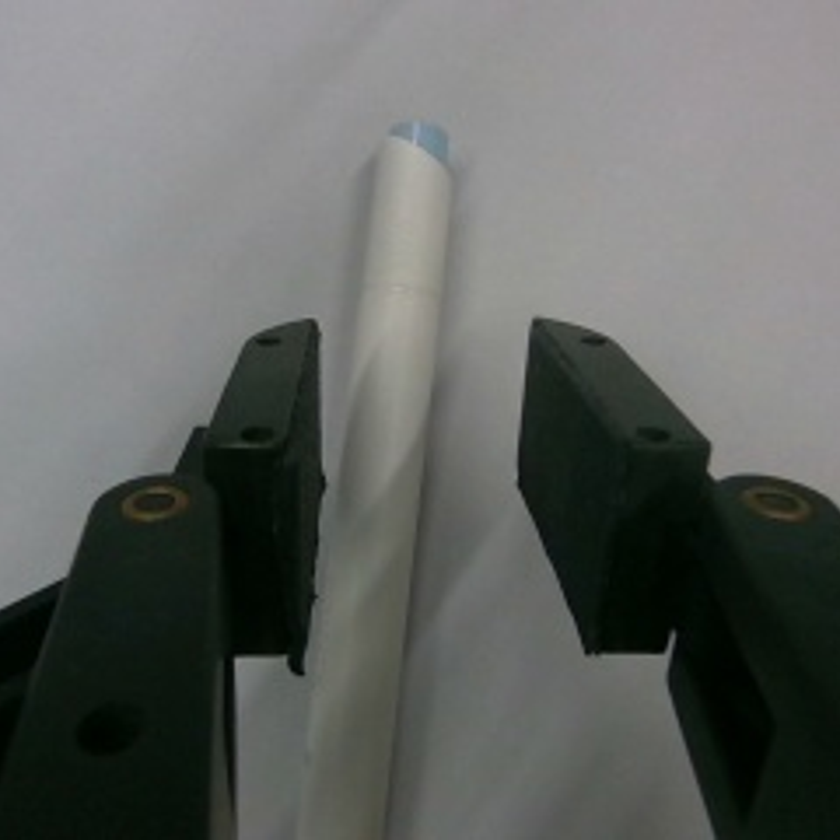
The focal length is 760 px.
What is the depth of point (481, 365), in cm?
12.2
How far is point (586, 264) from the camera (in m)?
0.124
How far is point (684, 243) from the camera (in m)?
0.124
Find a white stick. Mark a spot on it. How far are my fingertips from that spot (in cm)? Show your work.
Where the fingertips would meet: pixel (439, 464), depth ≈ 11.2 cm
White stick: pixel (372, 533), depth ≈ 11.0 cm
Ahead = object depth - fingertip depth = 11.0 - 11.2 = -0.2 cm
Right of the fingertips ≈ -1.0 cm
Down from the fingertips ≈ 1.0 cm
Straight-line distance = √(ahead² + right² + down²) = √((-0.2)² + (-1.0)² + 1.0²) = 1.4 cm
